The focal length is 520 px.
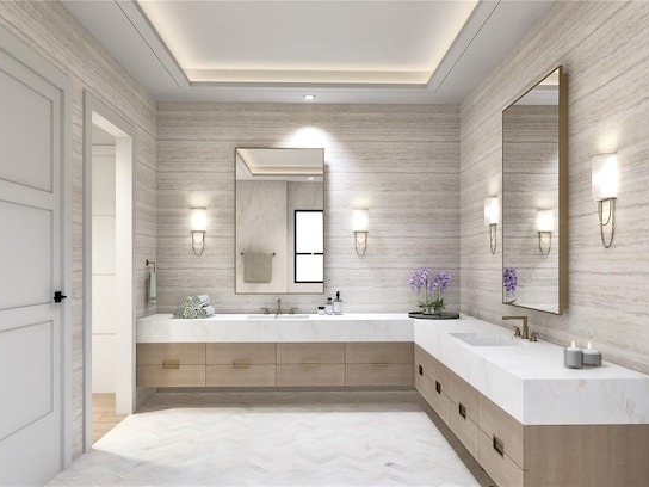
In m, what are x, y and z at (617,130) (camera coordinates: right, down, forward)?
(1.38, -0.53, 2.46)

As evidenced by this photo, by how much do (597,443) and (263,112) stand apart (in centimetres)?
390

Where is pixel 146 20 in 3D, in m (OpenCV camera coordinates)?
(-1.15, -1.43, 3.30)

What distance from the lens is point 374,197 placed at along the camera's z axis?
501 cm

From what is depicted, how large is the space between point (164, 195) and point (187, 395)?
6.30ft

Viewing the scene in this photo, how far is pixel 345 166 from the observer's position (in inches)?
197

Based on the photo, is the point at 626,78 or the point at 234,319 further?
the point at 234,319

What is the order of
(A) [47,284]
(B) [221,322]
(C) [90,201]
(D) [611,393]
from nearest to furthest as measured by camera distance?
(D) [611,393]
(A) [47,284]
(C) [90,201]
(B) [221,322]

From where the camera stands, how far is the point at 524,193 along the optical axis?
3.35 meters

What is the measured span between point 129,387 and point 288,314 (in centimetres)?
152

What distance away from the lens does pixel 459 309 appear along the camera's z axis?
5.01 m

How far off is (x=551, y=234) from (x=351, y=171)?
2.36 m

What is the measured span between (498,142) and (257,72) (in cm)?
218

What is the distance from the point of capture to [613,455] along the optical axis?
2166mm

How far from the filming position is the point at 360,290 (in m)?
4.99

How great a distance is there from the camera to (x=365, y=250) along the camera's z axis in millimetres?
5008

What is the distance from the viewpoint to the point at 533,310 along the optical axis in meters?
3.25

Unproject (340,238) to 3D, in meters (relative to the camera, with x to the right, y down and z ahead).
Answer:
(0.15, -0.05, 5.00)

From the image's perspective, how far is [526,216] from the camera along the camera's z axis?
330 centimetres

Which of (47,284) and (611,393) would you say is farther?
(47,284)

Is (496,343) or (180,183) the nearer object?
(496,343)

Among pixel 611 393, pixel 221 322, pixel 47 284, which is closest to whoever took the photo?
pixel 611 393

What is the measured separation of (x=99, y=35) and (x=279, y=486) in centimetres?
314
